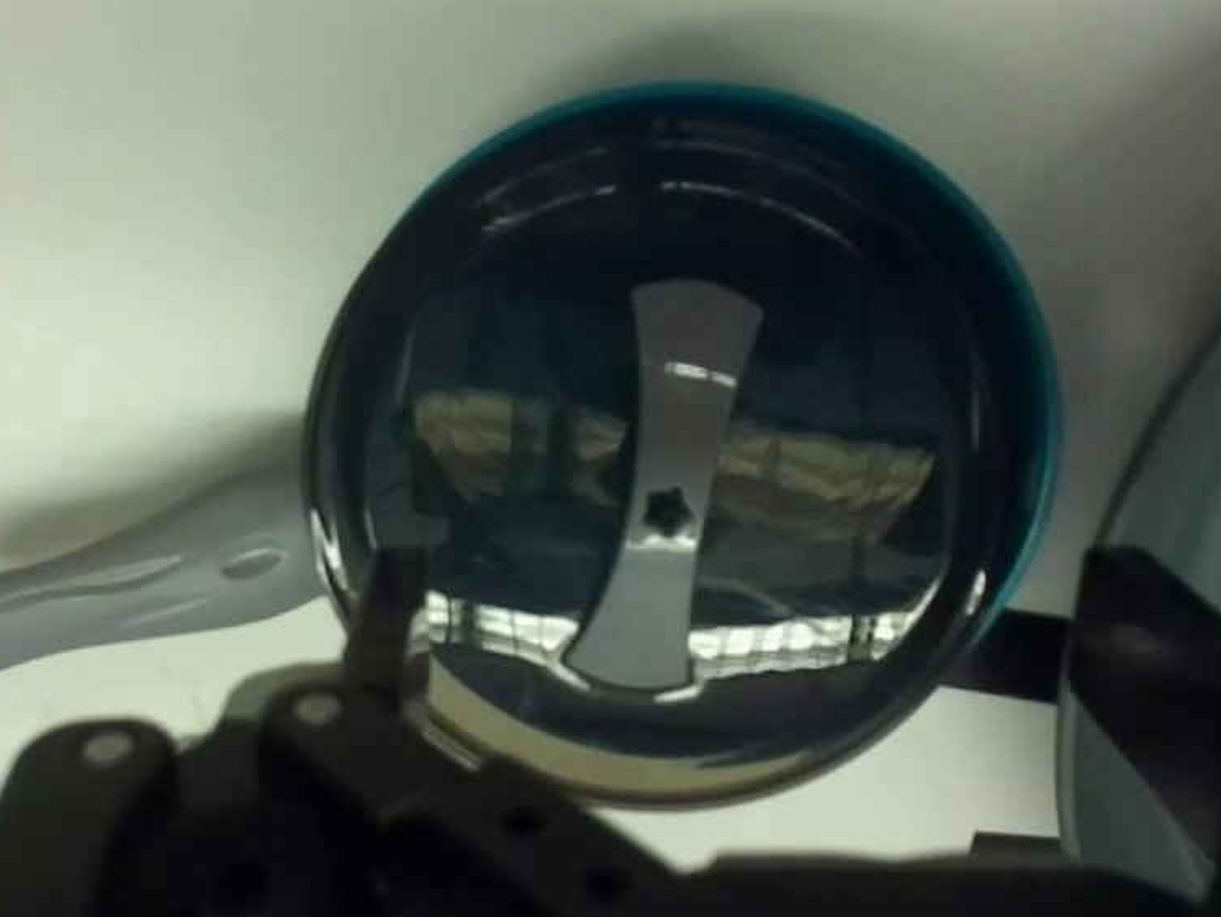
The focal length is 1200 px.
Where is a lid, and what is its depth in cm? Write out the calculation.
Pixel: (680, 464)
Opposite edges: (509, 135), (792, 776)
Size in pixels = √((792 − 509)² + (776 − 135)²) = 701 px
Physical size ≈ 11.3 cm
Distance from the camera = focal length × physical size / size in pixels = 1200 × 11.3 / 701 = 19.3 cm
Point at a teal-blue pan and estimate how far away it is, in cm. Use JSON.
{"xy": [1045, 382], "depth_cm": 17.8}
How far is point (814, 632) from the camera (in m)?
0.189
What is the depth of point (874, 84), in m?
0.193
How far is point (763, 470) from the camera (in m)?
0.181
